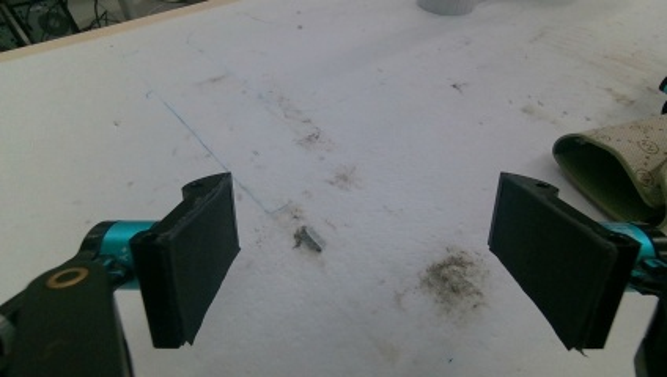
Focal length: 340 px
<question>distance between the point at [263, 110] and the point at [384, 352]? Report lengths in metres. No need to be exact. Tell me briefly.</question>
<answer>0.17 m</answer>
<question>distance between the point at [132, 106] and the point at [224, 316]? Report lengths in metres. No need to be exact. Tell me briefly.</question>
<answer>0.17 m</answer>
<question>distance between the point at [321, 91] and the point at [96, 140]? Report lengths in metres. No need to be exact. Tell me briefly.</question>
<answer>0.15 m</answer>
